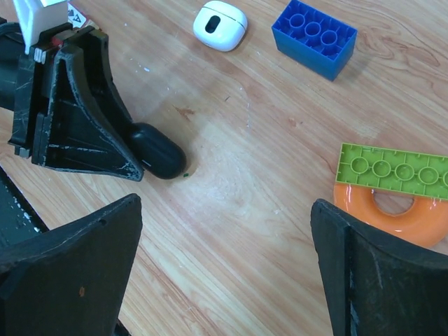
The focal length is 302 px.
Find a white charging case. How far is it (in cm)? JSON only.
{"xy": [220, 25], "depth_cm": 29.5}
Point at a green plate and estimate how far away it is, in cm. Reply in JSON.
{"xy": [409, 173], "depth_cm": 22.3}
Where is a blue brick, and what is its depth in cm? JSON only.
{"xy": [315, 39], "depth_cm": 25.1}
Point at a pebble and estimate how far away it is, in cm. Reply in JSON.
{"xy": [157, 150], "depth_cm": 27.3}
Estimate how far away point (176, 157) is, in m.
0.281
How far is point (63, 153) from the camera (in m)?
0.249
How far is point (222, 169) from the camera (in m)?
0.296
